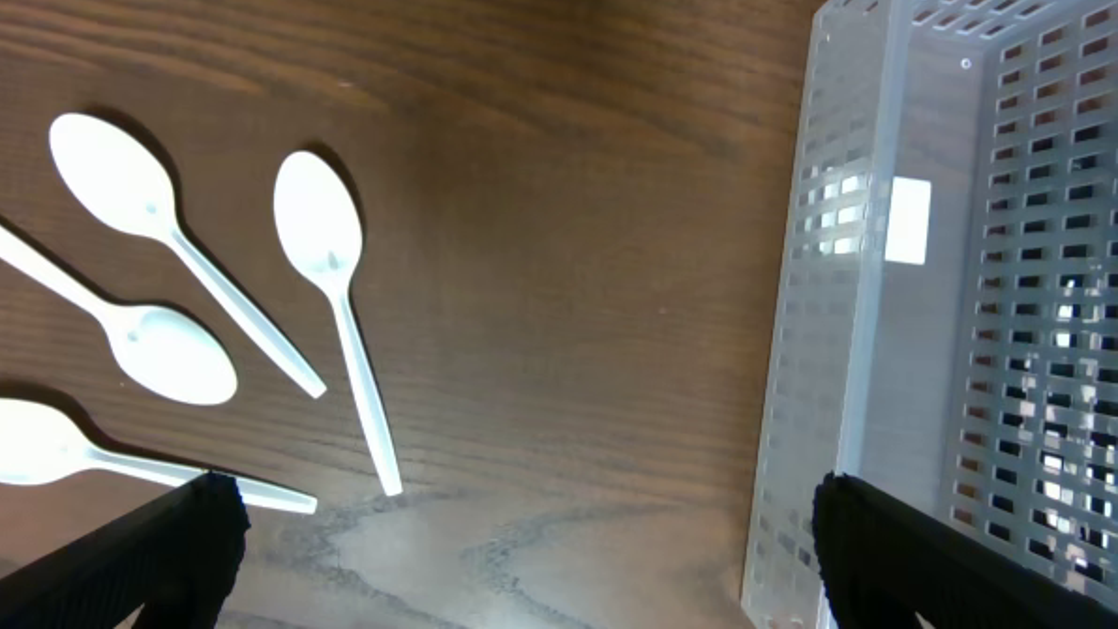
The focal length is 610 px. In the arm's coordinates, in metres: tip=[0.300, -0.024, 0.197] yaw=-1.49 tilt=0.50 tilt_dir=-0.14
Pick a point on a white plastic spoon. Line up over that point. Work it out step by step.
White plastic spoon: pixel (115, 177)
Where the gripper would land: (469, 374)
Offset right in the picture ~ -0.165 m
Offset up in the picture ~ 0.092 m
Picture right, in the arm's axes = (cos(yaw), sin(yaw)) = (cos(-1.49), sin(-1.49)) = (0.081, -0.997)
Picture up, in the arm's axes = (-sin(yaw), cos(yaw)) = (0.997, 0.081)
Move = offset right * picture right + offset up * picture up = -0.165 * (0.081, -0.997) + 0.092 * (0.997, 0.081) = (0.078, 0.172) m
Target = tip + move = (0.300, -0.024) + (0.078, 0.172) = (0.378, 0.148) m
Distance to move = sqrt(0.078**2 + 0.172**2) = 0.189 m
Lined up before moving (within 0.02 m)? 0.189 >= 0.02, so no
